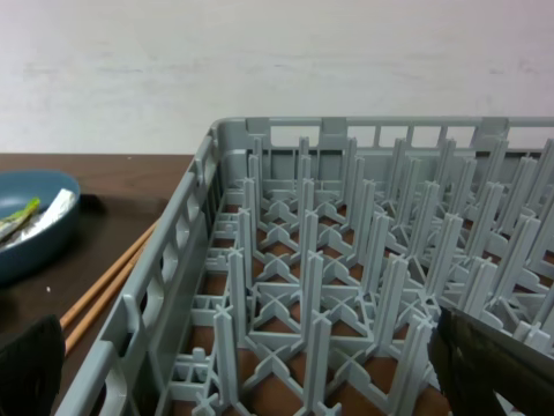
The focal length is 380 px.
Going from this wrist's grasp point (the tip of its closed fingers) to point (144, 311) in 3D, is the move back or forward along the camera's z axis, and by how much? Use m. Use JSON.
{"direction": "forward", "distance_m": 0.134}

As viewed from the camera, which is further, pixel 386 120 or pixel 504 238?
pixel 386 120

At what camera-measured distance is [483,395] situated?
8.3cm

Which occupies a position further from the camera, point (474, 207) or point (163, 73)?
point (163, 73)

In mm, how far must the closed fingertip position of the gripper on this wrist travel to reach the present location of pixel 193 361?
192

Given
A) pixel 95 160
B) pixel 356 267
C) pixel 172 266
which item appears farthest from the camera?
pixel 95 160

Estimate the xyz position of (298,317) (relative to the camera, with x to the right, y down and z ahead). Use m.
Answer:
(0.017, 0.090, 0.311)

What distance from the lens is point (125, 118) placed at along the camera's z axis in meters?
0.60

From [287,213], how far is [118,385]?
28.0 cm

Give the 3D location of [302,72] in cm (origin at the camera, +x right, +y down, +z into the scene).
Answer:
(3.7, -19.9, 55.5)

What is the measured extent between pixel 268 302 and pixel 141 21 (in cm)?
44.8

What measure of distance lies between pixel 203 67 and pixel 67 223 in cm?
31.3

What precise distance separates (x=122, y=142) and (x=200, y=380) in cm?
48.1

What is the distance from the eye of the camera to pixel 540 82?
0.56 meters

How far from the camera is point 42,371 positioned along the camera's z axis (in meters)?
0.08

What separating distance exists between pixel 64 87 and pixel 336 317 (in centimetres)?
55.2

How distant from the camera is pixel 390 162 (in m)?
0.49

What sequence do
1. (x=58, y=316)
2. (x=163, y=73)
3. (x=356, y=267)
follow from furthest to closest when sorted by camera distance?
(x=163, y=73)
(x=356, y=267)
(x=58, y=316)

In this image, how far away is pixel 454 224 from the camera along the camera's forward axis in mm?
291

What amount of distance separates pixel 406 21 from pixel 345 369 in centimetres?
46.4

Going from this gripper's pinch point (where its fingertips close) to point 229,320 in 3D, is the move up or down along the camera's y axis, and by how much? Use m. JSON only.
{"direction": "down", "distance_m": 0.029}

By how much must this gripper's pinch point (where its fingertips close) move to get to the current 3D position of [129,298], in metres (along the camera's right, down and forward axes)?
(-0.072, 0.016, 0.106)

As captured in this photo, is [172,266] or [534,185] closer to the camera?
[172,266]

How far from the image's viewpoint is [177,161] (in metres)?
0.60

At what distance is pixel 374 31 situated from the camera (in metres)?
0.53

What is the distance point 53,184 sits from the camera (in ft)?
1.46

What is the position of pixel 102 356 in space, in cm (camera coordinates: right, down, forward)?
(-8.2, 7.0, 16.8)
